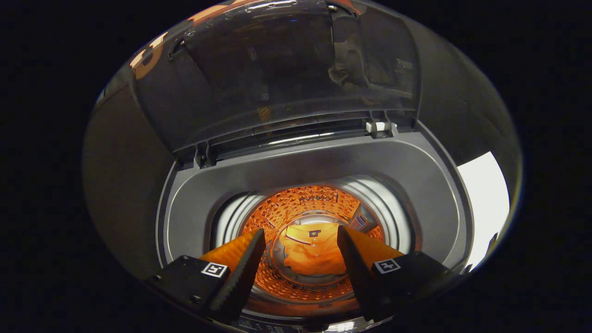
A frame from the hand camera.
> Which sits further from the lens, the spot at pixel (328, 120) or the spot at pixel (316, 86)?
the spot at pixel (328, 120)
> What's the depth of the spot at pixel (299, 100) in this frame in mm?
around 175 mm
> depth from camera for the spot at pixel (299, 80)
(in mm)
around 157 mm
> the camera and the spot at pixel (333, 87) less than 100 mm apart? (yes/no)
no
> I'd like to know the distance between the spot at pixel (333, 87) and the spot at pixel (299, 80). (in mm)
around 46 mm
